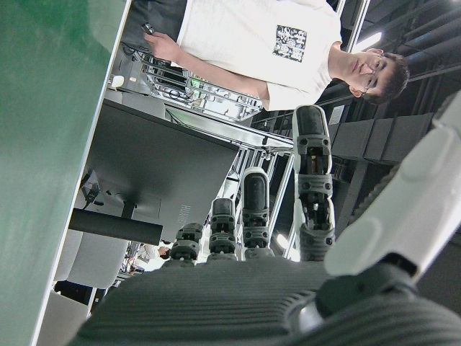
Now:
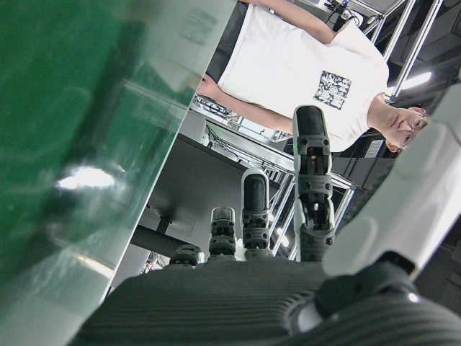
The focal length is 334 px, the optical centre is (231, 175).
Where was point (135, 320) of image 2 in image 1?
on the gripper
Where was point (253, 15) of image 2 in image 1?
out of view
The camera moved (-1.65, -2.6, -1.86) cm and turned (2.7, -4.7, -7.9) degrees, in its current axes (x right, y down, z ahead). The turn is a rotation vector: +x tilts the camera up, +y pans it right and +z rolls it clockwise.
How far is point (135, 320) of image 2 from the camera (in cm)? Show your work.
In image 1: it moves with the camera, so can't triangulate
Depth by eye: about 7.3 cm
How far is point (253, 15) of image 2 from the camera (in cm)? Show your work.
In image 1: out of view, so can't triangulate
Depth by eye: about 126.4 cm
